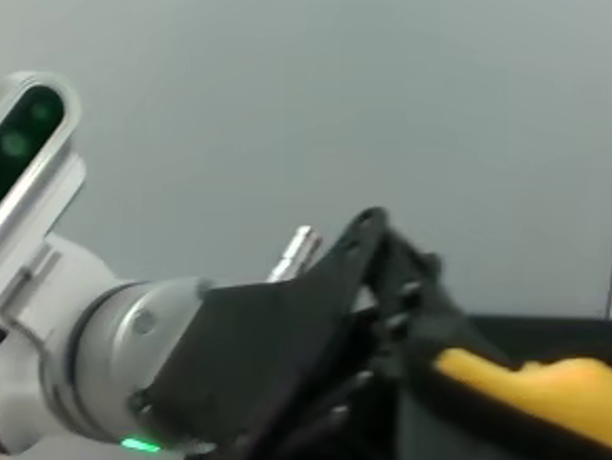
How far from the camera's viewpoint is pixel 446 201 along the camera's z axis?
785 millimetres

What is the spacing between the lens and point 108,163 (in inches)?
30.16

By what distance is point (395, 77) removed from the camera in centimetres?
74.6

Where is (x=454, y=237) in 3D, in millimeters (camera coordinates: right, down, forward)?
(93, 5, 797)

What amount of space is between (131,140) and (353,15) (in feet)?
0.498

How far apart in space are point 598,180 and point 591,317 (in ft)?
0.329

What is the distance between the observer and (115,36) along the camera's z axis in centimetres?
72.9

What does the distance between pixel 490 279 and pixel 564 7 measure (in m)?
0.182

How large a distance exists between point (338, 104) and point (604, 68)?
0.158 m

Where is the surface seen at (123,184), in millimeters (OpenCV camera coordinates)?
(-110, -28, 773)

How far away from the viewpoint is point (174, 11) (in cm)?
72.4

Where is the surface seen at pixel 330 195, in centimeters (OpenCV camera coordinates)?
(1.5, -2.1, 78.0)

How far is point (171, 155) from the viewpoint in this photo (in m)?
0.765

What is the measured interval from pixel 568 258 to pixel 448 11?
0.184 m

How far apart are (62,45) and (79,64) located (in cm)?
1.4

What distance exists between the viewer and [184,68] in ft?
2.427

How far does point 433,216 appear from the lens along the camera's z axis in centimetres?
78.9

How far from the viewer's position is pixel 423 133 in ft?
2.506
